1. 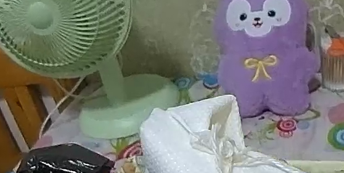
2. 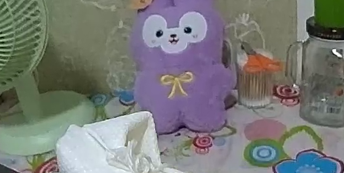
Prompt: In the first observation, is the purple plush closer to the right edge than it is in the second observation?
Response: yes

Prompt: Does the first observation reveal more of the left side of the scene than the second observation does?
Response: yes

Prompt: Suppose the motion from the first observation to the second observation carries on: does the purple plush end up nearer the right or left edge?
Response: left

